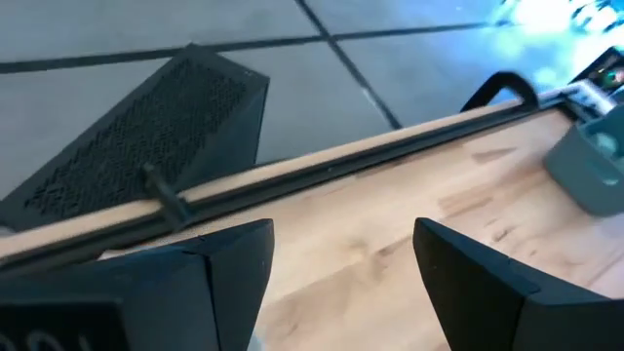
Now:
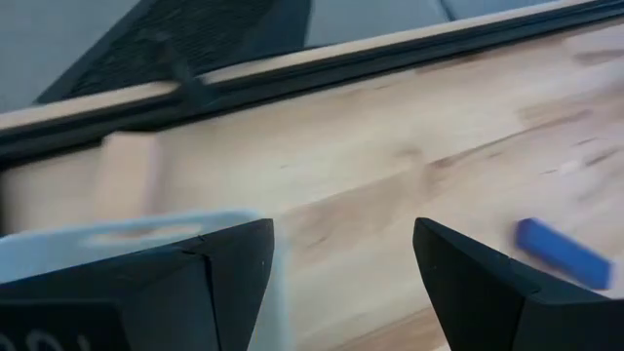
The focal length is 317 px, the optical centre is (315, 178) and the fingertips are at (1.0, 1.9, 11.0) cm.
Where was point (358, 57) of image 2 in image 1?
[309, 169]
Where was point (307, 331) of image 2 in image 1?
out of view
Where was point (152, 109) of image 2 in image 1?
[140, 227]
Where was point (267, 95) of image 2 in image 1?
[235, 207]
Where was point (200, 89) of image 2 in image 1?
[182, 206]
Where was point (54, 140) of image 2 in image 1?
[51, 263]
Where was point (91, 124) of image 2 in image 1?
[85, 245]
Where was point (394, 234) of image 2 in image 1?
[353, 317]
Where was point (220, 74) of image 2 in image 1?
[197, 191]
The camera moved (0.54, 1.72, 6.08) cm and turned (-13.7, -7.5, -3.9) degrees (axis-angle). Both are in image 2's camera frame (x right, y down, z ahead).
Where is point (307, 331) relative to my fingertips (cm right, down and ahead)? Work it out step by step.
Match in image 1: out of view, so can't triangulate
Depth: about 21.8 cm
Right of the camera = (x - centre x) * depth / focal length = (307 - 315) * 21.8 / 317 = -0.6 cm
Down from the camera = (y - centre y) * depth / focal length = (331 - 178) * 21.8 / 317 = 10.5 cm
From the fingertips = (right, down, depth) - fingertips = (-0.6, 10.5, 21.8) - (1.0, 1.9, 11.0) = (-1.6, 8.6, 10.8) cm
If I closed now, would that point be between the fingertips? no
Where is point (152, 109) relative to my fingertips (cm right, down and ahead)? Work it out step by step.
Match in image 1: (140, 227)
Lens distortion: small
Without the rotation = (140, 227) rotated by (13.7, 7.5, 3.9) degrees = (191, 140)
Parallax in x = 191 - 152 = 39 px
Pixels from centre = 191 - 315 = -124 px
Depth = (focal length * move right - pixels from centre * move ahead) / parallax = (317 * 0.54 - (-124) * 6.08) / 39 = (171.18 - (-753.92)) / 39 = 925.1 / 39 = 23.7 cm
Right of the camera = (x - centre x) * depth / focal length = (152 - 315) * 23.7 / 317 = -12.2 cm
Down from the camera = (y - centre y) * depth / focal length = (109 - 178) * 23.7 / 317 = -5.2 cm
From the fingertips = (right, down, depth) - fingertips = (-12.2, -5.2, 23.7) - (1.0, 1.9, 11.0) = (-13.2, -7.1, 12.7) cm
If I closed now, would that point be between the fingertips? no
